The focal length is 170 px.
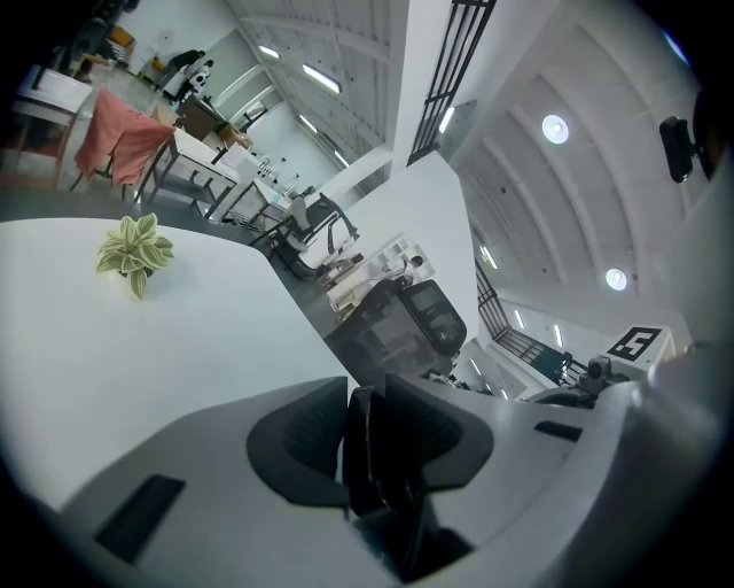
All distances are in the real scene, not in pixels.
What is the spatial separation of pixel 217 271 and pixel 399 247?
3324mm

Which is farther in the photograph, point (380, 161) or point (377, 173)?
point (377, 173)

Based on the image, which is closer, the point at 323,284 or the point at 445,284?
the point at 323,284

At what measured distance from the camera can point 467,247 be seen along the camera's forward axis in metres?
3.36

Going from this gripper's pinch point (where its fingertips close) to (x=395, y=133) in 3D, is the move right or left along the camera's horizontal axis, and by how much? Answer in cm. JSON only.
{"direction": "right", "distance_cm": 43.9}

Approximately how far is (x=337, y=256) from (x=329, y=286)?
603 millimetres

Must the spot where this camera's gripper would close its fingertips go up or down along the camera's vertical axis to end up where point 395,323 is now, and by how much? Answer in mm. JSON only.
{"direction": "down", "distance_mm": 94}

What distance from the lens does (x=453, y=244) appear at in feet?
11.01

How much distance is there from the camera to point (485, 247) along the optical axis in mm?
6933

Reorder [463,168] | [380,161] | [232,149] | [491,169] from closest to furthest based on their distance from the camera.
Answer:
[380,161] < [232,149] < [491,169] < [463,168]

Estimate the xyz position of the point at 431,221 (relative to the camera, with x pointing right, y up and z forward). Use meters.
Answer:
(1.401, 1.401, 3.325)

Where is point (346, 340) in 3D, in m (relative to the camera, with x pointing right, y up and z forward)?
(-0.070, -0.213, 0.701)

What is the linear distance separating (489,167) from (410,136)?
13.986ft

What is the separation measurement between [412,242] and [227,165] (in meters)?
3.13

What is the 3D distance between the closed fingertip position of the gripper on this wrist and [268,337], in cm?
27.6

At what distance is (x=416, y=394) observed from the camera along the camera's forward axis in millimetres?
74

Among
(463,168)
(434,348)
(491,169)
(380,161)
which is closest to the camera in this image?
(434,348)

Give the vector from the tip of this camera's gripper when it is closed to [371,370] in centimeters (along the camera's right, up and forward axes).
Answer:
(2.2, -29.2, 58.7)

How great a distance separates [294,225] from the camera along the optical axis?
171.6 cm

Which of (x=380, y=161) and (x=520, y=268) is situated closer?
(x=380, y=161)

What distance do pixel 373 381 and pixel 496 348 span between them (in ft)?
19.54

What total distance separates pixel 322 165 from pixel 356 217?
3608mm

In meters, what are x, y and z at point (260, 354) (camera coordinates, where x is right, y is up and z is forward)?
(-0.176, -0.112, 0.262)

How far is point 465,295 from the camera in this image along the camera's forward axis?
11.426ft

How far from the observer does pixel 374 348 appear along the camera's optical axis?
71.2cm

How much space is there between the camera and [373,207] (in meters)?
3.38

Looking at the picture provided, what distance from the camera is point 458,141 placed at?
3903mm
